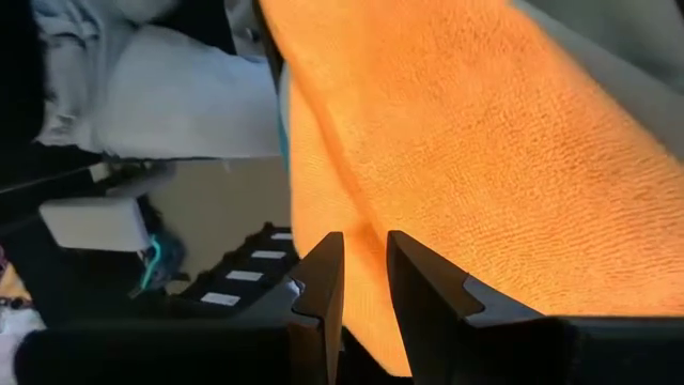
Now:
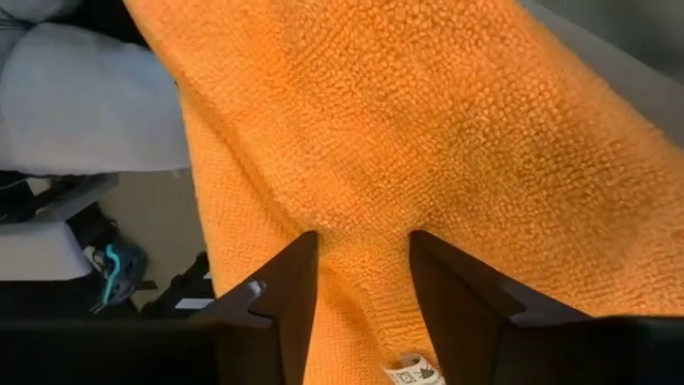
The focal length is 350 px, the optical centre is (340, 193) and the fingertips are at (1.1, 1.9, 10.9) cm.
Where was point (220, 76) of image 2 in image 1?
[320, 62]
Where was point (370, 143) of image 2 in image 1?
[418, 115]
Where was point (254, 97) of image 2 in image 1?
[341, 80]
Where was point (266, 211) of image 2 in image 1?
[336, 166]
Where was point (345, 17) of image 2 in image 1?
[415, 28]
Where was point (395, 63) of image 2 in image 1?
[446, 61]
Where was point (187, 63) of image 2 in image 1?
[299, 51]
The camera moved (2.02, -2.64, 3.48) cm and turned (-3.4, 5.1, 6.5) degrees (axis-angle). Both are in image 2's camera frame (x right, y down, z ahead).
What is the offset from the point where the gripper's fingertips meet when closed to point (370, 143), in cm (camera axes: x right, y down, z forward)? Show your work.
In image 1: (418, 115)
Lens distortion: small
Corrected for the turn = (418, 115) rotated by (3.4, -5.1, -6.5) degrees = (376, 88)
Parallax in y = 88 − 143 = -55 px
Pixels from centre = 88 − 193 = -105 px
Depth = (focal length × move down − pixels from centre × move ahead) ÷ parallax = (350 × (-2.64) − (-105) × 3.48) ÷ (-55) = (-924 − (-365.4)) ÷ (-55) = -558.6 ÷ (-55) = 10.2 cm
Right of the camera = (x − centre x) × depth ÷ focal length = (370 − 340) × 10.2 ÷ 350 = 0.9 cm
Down from the camera = (y − centre y) × depth ÷ focal length = (143 − 193) × 10.2 ÷ 350 = -1.5 cm
Offset = (right, down, depth) − fingertips = (0.9, -1.5, 10.2) − (1.1, 1.9, 10.9) = (-0.2, -3.4, -0.7) cm
Between the fingers? no
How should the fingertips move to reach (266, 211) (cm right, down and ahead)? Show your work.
In image 1: (336, 166)
Lens distortion: small
Corrected for the turn = (336, 166) rotated by (3.4, -5.1, -6.5) degrees = (300, 147)
Parallax in y = 147 − 211 = -64 px
Pixels from centre = 147 − 193 = -46 px
Depth = (focal length × move down − pixels from centre × move ahead) ÷ parallax = (350 × (-2.64) − (-46) × 3.48) ÷ (-64) = (-924 − (-160.08)) ÷ (-64) = -763.92 ÷ (-64) = 11.9 cm
Right of the camera = (x − centre x) × depth ÷ focal length = (266 − 340) × 11.9 ÷ 350 = -2.5 cm
Down from the camera = (y − centre y) × depth ÷ focal length = (211 − 193) × 11.9 ÷ 350 = 0.6 cm
Offset = (right, down, depth) − fingertips = (-2.5, 0.6, 11.9) − (1.1, 1.9, 10.9) = (-3.6, -1.3, 1.0) cm
Between the fingers? maybe
